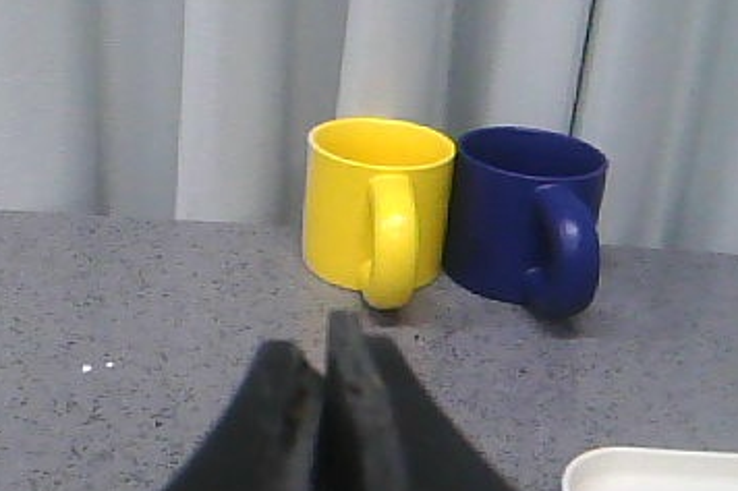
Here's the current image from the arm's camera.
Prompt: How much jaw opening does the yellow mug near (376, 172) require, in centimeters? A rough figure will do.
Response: approx. 8 cm

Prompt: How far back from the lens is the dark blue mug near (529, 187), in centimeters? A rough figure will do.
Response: approx. 57 cm

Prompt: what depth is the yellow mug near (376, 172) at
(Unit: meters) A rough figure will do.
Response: approx. 0.57 m

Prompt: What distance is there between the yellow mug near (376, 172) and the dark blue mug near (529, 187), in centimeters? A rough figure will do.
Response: approx. 9 cm

